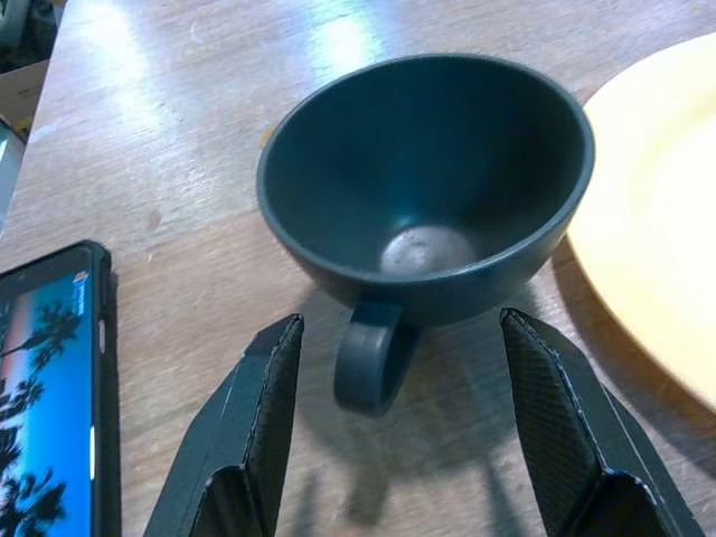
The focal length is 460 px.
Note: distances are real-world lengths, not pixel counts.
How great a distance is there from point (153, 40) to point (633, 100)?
0.353 meters

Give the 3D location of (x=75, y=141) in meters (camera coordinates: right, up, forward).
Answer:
(-0.195, 0.085, 0.309)

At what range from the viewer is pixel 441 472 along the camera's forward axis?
146 millimetres

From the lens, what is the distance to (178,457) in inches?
2.64

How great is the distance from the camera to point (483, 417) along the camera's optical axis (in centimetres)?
15.2

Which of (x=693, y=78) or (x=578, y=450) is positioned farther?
(x=693, y=78)

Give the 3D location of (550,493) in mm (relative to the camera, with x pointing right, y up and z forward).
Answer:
(32, -39, 77)

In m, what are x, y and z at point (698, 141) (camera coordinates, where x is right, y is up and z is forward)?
(0.140, 0.052, 0.186)

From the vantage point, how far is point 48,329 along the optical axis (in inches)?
7.89

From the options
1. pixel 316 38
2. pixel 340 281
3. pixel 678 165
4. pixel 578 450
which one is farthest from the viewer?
pixel 316 38

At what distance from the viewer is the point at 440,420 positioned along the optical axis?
0.507 ft

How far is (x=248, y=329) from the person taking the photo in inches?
7.65

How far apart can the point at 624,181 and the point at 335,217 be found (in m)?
0.113

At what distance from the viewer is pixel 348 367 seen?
0.110 m

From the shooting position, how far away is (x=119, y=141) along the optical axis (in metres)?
0.297

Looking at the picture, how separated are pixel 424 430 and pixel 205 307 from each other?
113 mm

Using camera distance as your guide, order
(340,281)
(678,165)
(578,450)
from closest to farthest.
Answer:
1. (578,450)
2. (340,281)
3. (678,165)

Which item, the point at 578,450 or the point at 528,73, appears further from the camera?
the point at 528,73

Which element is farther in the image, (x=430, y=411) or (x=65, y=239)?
(x=65, y=239)

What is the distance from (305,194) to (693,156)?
0.516 ft

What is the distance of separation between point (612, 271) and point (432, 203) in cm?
7.1

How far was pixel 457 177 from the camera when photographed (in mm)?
177

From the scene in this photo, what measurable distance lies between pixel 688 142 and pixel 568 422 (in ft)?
0.562
